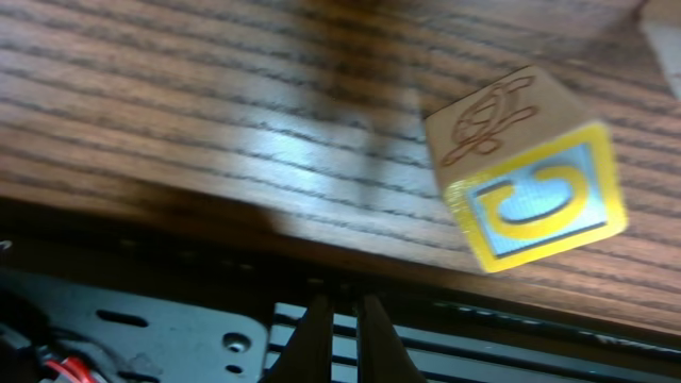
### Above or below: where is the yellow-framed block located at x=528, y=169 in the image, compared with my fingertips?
above

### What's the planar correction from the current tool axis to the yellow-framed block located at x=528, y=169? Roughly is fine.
35 mm right / 49 mm up

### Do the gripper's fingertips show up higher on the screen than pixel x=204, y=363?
yes

